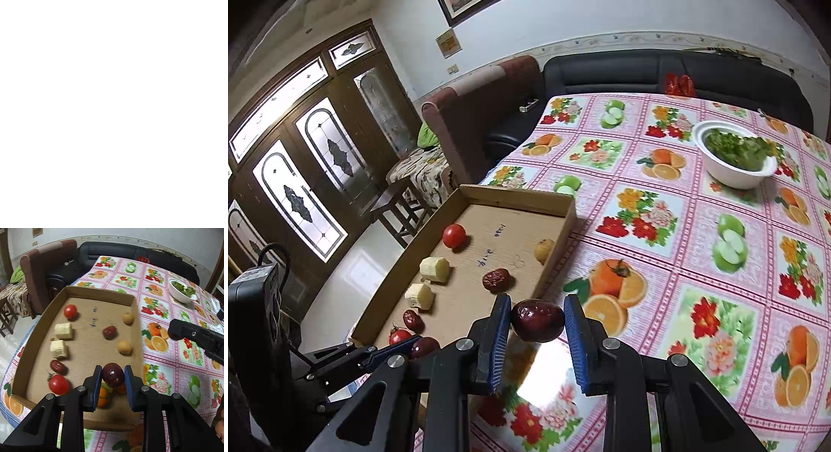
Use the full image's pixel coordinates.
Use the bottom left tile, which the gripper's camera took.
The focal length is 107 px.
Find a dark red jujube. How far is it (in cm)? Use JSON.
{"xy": [113, 375], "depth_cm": 11.1}
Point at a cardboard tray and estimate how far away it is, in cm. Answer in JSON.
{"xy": [101, 295], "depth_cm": 27.9}
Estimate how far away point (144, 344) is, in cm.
23.3
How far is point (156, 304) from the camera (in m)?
0.322
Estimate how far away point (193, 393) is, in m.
0.172
